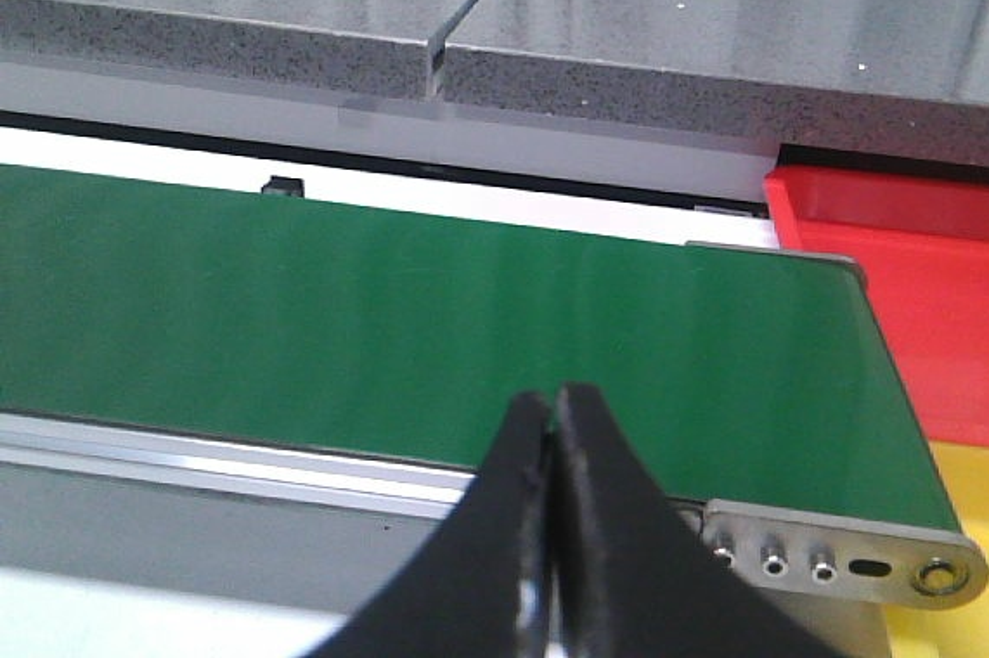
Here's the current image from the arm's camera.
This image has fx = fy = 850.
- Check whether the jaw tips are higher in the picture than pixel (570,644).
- Yes.
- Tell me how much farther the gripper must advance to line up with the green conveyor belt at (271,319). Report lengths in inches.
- 7.1 in.
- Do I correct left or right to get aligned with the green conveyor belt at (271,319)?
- Left.
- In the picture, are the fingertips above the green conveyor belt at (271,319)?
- No.
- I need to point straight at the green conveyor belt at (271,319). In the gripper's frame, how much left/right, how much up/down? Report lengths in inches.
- Left by 4.1 in / down by 2.8 in.
